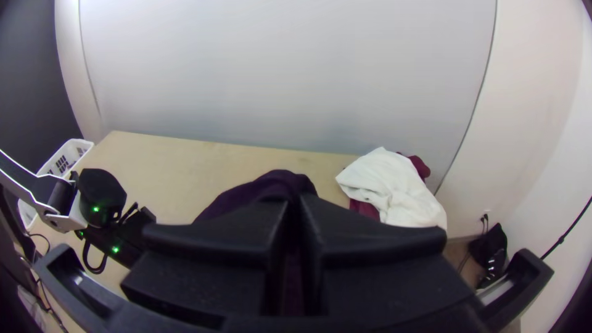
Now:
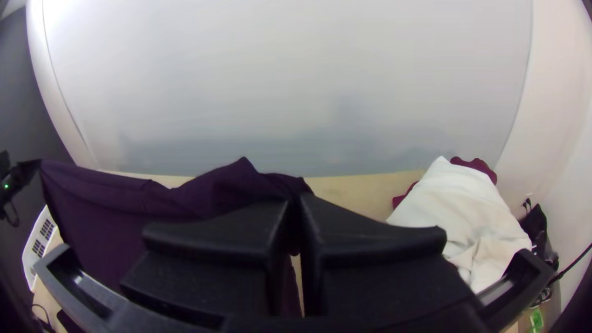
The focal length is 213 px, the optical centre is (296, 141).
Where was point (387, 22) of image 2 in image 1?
[358, 51]
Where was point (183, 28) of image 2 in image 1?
[216, 31]
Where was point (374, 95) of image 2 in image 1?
[342, 100]
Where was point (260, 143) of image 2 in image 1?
[257, 124]
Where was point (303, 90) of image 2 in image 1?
[293, 90]
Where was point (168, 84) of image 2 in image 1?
[195, 69]
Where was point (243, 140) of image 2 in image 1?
[244, 120]
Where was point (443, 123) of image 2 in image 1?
[395, 128]
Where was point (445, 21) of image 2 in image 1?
[404, 54]
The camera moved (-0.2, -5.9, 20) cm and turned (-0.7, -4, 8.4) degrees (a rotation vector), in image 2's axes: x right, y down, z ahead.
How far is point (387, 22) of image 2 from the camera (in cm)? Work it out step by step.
Same point in image 1: (358, 51)
Lens distortion: too large to triangulate
Estimated depth ≈ 34.5 cm
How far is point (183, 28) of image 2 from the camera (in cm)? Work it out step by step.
Same point in image 1: (216, 31)
Lens distortion: too large to triangulate
Estimated depth ≈ 38.5 cm
